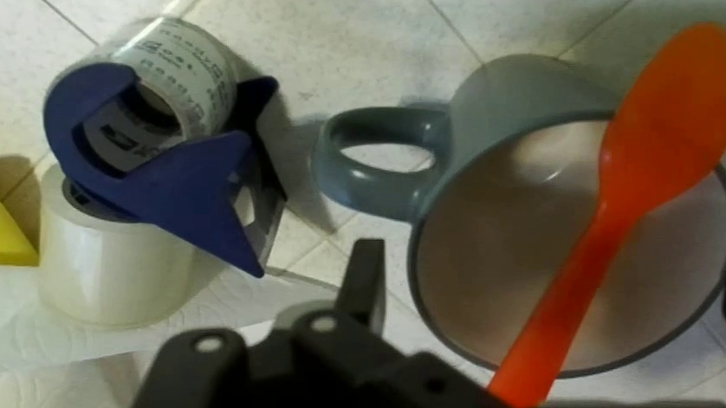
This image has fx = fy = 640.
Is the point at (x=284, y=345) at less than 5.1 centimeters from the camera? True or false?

False

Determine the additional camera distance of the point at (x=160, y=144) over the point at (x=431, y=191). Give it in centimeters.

About 7.8 centimeters

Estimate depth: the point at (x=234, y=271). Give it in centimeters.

About 29.9 centimeters

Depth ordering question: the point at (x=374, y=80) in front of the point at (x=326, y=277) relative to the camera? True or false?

True

